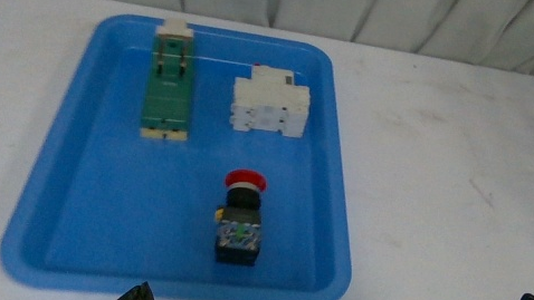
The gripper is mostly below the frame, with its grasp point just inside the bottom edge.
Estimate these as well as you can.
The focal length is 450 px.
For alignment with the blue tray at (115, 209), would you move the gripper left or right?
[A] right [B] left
[B]
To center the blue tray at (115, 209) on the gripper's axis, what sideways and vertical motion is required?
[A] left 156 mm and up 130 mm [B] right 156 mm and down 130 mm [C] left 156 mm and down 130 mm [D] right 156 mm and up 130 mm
[C]
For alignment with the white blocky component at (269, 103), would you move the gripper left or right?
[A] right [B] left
[B]
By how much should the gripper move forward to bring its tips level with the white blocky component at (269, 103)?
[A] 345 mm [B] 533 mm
[A]
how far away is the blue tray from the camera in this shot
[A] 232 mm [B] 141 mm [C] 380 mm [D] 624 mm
[C]
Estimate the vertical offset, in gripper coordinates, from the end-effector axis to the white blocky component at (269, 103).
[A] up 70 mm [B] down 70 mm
[B]
